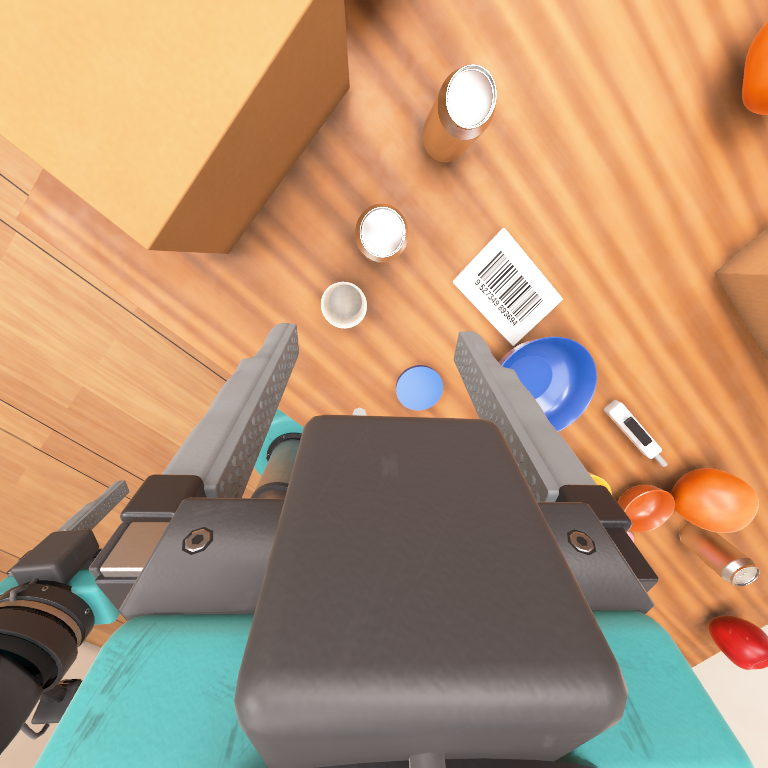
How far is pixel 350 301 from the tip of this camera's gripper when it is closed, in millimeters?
371

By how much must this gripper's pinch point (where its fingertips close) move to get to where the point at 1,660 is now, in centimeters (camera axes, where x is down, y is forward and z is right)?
(18.8, 2.8, -22.8)

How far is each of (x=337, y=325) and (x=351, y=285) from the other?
0.212 ft

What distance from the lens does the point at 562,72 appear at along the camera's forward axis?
43.8 cm

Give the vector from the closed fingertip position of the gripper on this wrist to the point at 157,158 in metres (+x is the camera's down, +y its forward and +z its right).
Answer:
(-0.172, 0.112, -0.192)

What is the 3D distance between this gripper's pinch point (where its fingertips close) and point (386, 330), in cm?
38.6

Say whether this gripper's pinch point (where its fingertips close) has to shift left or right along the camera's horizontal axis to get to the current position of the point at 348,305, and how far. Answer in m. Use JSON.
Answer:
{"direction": "left", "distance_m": 0.054}

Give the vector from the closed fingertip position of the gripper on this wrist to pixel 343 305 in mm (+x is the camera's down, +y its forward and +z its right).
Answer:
(-104, 352, -62)

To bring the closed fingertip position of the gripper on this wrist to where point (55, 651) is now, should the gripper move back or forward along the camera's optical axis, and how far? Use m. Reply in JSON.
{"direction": "forward", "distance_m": 0.042}

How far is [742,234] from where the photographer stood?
530 mm

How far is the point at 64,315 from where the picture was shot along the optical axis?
1.297 m

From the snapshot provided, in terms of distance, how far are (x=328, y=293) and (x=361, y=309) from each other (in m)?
0.056

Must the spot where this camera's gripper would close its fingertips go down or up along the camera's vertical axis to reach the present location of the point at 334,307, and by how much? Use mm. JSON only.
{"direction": "up", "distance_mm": 101}

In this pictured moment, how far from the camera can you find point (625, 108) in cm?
45.7

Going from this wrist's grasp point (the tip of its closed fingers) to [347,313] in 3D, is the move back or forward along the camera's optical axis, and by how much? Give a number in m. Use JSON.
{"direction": "forward", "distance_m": 0.357}

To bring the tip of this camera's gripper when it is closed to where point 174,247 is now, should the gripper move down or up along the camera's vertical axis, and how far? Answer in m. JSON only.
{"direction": "up", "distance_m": 0.122}

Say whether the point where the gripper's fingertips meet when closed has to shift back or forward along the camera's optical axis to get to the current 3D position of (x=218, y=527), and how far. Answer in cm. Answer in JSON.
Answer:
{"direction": "back", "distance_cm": 11.0}

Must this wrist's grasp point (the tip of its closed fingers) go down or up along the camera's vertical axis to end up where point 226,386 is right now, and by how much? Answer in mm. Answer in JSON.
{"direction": "down", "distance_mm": 22}

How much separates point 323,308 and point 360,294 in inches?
2.78

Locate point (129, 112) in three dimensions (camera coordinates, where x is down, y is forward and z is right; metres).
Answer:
(-0.223, 0.267, -0.209)
